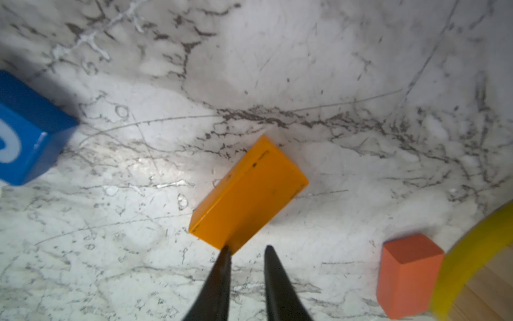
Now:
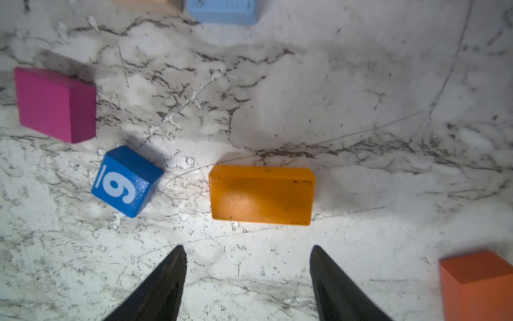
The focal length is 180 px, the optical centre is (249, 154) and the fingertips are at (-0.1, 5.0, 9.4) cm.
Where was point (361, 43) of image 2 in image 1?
out of view
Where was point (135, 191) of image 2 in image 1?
[20, 145]
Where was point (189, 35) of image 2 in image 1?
out of view
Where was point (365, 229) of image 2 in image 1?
[326, 213]
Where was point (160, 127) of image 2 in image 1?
[72, 51]
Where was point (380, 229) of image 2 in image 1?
[340, 213]
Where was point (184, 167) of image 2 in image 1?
[112, 120]
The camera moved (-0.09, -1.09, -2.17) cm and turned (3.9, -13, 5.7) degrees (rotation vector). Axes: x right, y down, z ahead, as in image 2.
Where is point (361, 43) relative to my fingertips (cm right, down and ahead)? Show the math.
In image 1: out of view, so can't triangulate
Depth by eye ~ 8.5 cm
Right of the camera ~ 5.3 cm
Down from the camera ~ -4.9 cm
Offset = (right, down, depth) - fingertips = (5.3, -4.9, 8.5) - (-0.1, 5.0, 9.4) = (5.4, -9.9, -0.9) cm
If I closed now, would that point be between the fingertips? no
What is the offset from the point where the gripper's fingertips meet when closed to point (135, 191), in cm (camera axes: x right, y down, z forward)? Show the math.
In image 1: (20, 145)
Lens distortion: small
With the camera's turn undone = (20, 145) rotated by (-3.9, 13, -5.7) degrees = (104, 174)
Disparity in x = 104 - 135 = -31 px
Pixels from centre = 104 - 249 = -145 px
Depth = (focal length * move right - pixels from centre * move ahead) / disparity = (180 * (-0.09) - (-145) * (-2.17)) / (-31) = (-16.2 - 314.65) / (-31) = -330.85 / (-31) = 10.7 cm
Right of the camera = (x - centre x) * depth / focal length = (135 - 249) * 10.7 / 180 = -6.8 cm
Down from the camera = (y - centre y) * depth / focal length = (191 - 154) * 10.7 / 180 = 2.2 cm
Offset = (right, down, depth) - fingertips = (-6.8, 2.2, 10.7) - (-0.1, 5.0, 9.4) = (-6.7, -2.8, 1.3) cm
If I closed now, would that point be between the fingertips? no
